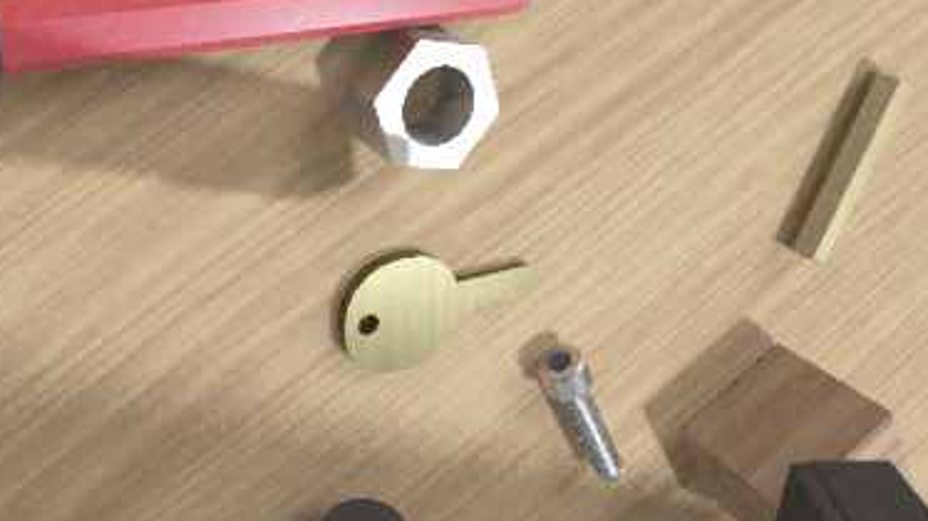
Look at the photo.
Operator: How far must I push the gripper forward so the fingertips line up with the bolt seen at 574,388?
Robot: 0.057 metres
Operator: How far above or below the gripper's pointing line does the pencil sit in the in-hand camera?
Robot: 0.049 metres up
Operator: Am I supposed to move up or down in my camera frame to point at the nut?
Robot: up
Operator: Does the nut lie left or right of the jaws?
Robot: right
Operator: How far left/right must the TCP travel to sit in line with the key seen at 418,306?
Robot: 0.016 metres right
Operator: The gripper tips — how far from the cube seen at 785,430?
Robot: 0.128 metres
